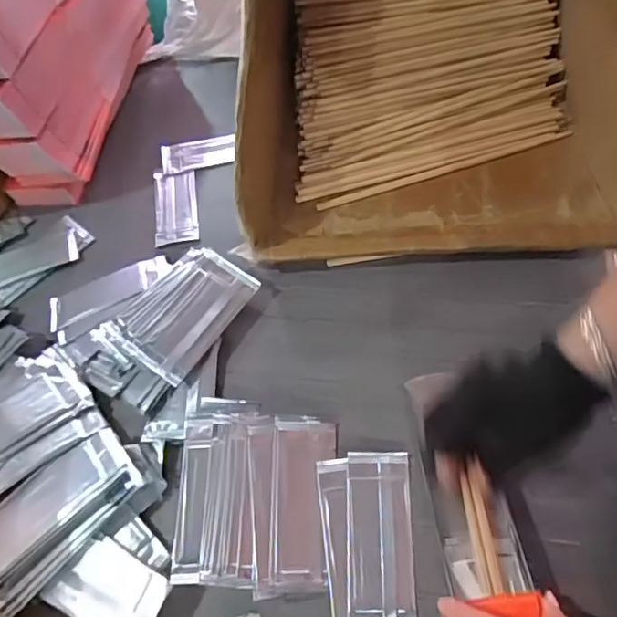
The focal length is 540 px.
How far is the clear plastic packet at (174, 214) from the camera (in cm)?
61.9
